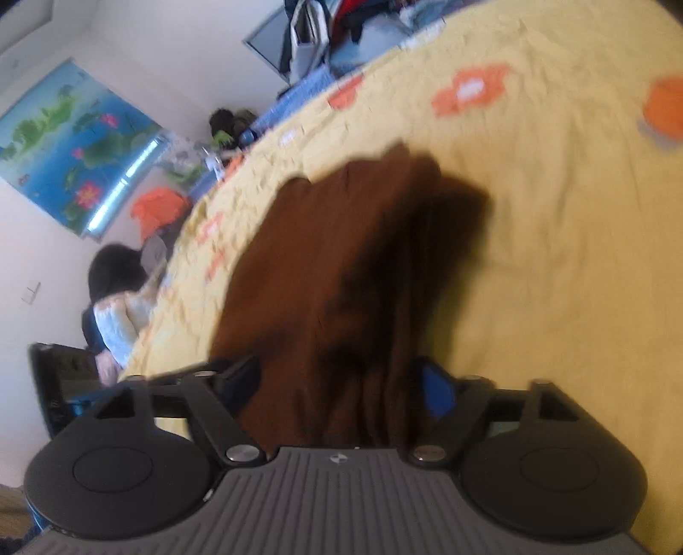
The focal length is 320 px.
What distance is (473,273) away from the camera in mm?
161

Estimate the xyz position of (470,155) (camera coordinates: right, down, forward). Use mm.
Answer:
(98, -96, 207)

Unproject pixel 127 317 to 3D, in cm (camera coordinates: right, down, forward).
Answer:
(-57.6, 8.7, 72.8)

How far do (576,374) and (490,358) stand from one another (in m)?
0.042

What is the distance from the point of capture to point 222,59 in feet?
6.954

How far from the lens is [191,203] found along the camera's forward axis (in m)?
1.428

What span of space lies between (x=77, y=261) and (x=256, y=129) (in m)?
1.693

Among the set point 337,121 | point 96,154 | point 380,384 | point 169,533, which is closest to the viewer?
point 169,533

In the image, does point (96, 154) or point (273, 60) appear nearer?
point (96, 154)

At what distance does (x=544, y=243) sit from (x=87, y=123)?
298.8 cm

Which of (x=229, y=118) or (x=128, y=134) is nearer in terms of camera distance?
(x=128, y=134)

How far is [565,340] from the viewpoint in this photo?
0.109 meters

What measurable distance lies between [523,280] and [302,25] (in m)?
1.899

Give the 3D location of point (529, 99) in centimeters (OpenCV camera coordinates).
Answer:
(15.2, -14.7, 18.6)

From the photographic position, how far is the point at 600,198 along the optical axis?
119 millimetres

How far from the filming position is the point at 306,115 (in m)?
0.602

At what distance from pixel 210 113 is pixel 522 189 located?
329.7 cm

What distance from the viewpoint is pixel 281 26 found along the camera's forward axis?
1803 mm

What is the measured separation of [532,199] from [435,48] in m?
0.369

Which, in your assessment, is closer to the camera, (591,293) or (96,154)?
(591,293)

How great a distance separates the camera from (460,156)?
0.215 m

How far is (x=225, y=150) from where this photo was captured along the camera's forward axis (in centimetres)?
101.7

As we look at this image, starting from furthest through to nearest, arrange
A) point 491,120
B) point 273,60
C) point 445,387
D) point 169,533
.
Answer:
point 273,60 → point 491,120 → point 445,387 → point 169,533
